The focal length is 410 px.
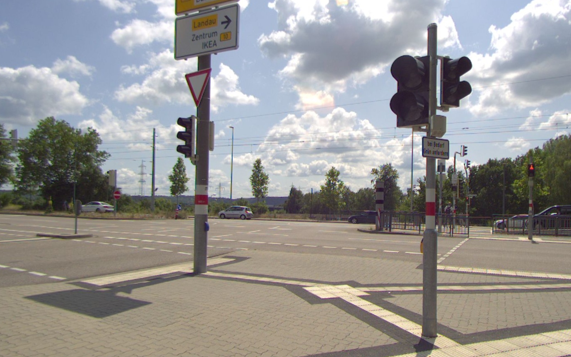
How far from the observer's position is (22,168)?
67.8 metres

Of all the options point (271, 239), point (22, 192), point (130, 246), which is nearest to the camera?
point (130, 246)

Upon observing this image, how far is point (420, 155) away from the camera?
15.3 ft

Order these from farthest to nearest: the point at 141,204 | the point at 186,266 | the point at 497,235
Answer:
the point at 141,204, the point at 497,235, the point at 186,266

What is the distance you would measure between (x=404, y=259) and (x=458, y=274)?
2.12 metres

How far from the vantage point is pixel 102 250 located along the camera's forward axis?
1144 centimetres

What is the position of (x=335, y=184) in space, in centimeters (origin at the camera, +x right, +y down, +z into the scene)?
(669, 87, 5439)

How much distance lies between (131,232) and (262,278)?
1088 cm

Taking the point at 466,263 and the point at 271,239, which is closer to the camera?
the point at 466,263

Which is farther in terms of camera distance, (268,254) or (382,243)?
(382,243)

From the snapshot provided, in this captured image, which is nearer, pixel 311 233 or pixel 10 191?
pixel 311 233

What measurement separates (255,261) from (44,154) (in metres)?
73.0

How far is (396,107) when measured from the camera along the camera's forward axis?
15.4 ft

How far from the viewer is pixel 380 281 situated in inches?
299

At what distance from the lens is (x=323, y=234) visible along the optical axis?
17.3 m

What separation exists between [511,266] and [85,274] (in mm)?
9260

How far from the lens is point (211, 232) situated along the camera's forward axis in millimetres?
17650

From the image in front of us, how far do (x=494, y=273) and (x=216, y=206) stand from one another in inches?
2092

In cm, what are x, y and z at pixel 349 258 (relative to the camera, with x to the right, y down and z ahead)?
(159, 189, 990)

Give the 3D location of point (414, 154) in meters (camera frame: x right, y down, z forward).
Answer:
(1.48, -0.27, 4.64)

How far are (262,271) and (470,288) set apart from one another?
4176 mm

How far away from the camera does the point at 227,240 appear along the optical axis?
48.0 ft

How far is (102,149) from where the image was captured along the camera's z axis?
237 ft
